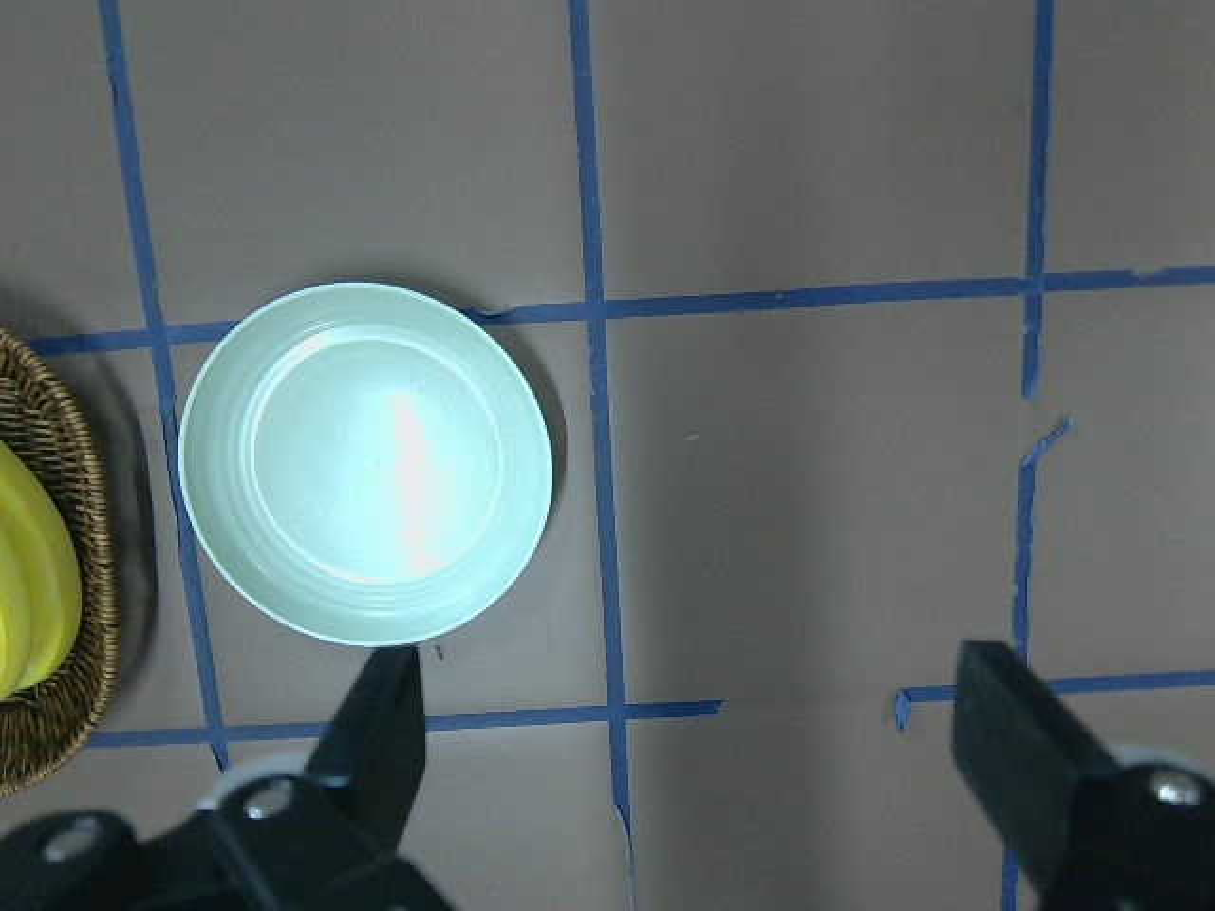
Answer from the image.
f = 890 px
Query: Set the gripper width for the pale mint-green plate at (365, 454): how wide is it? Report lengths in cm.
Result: I'd put it at 19.9 cm.
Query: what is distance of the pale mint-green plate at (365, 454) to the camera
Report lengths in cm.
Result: About 48.9 cm from the camera.
